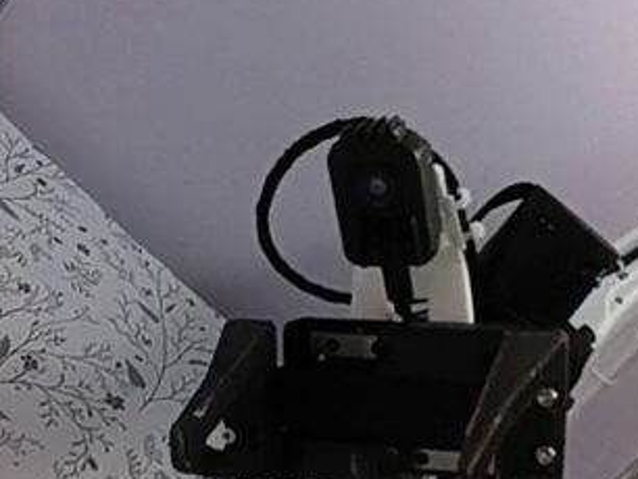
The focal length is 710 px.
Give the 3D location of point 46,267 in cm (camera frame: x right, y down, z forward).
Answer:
(-24.9, 3.0, 62.3)

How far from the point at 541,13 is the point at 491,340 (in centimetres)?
59.0

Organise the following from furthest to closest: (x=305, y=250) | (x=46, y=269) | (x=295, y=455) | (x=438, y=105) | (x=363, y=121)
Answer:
(x=305, y=250) → (x=438, y=105) → (x=46, y=269) → (x=295, y=455) → (x=363, y=121)

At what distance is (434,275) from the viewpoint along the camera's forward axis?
281 mm

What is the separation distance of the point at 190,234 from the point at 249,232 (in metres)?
0.073

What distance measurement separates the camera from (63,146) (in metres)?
0.856

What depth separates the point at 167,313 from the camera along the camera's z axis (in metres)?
0.717

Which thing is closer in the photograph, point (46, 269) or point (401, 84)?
point (46, 269)

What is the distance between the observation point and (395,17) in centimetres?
76.2

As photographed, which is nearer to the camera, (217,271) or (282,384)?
(282,384)

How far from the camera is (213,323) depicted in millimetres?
766

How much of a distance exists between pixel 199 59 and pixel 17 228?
0.988 ft

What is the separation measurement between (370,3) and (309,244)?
28.5 cm

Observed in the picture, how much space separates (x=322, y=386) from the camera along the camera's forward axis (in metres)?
0.283

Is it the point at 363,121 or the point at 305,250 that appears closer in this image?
the point at 363,121

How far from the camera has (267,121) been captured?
80.8cm

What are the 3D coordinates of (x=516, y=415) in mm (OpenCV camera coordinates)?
(59, 55, 207)

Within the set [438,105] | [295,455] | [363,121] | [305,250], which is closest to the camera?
[363,121]

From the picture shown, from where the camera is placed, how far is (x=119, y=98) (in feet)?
2.732

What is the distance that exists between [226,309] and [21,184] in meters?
0.286

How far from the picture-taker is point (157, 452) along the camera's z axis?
0.528 metres

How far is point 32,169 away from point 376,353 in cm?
59.6

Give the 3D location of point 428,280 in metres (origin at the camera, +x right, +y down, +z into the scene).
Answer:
(0.043, 0.016, 0.282)
